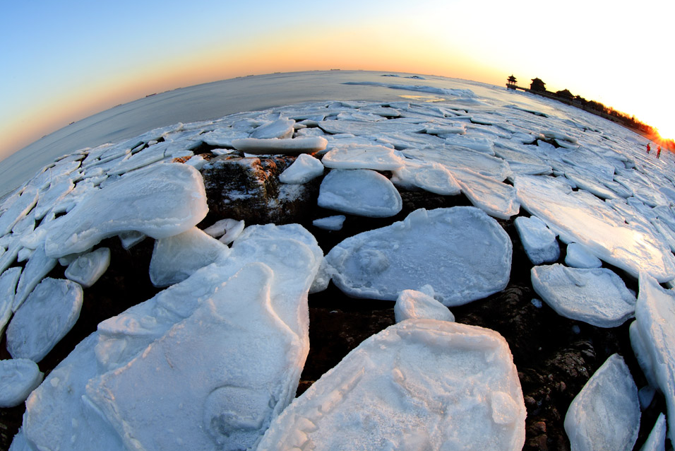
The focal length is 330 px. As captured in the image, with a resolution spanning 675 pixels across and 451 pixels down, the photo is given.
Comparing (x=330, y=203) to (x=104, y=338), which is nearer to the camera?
(x=104, y=338)

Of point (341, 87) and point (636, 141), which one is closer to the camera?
point (636, 141)

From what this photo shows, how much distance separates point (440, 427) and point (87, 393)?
86 cm

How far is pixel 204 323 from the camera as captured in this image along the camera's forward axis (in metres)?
0.94

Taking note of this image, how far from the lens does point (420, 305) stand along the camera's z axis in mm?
1092

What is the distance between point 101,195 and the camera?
155 centimetres

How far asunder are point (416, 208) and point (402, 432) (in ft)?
3.67

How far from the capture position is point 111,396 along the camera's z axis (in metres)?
0.81

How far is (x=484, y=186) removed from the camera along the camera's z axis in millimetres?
1821

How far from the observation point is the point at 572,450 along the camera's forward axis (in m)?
0.81

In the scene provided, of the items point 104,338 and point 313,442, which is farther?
point 104,338

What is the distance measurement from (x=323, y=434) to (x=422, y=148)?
7.24ft

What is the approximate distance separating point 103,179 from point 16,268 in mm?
1143

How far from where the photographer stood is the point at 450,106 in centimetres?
538

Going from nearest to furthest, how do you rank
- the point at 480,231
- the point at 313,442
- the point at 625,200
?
the point at 313,442, the point at 480,231, the point at 625,200

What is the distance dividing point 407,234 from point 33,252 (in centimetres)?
173

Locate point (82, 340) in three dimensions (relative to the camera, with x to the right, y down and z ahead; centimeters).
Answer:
(-81, 37, 105)

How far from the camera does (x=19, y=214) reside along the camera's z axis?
2.39 metres

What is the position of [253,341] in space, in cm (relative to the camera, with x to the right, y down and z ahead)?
(-24, 33, 92)

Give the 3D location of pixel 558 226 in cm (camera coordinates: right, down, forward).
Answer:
(108, 0, 159)

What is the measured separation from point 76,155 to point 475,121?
5029mm

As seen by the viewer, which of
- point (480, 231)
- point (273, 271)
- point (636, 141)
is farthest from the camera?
point (636, 141)

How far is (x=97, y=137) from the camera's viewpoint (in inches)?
231
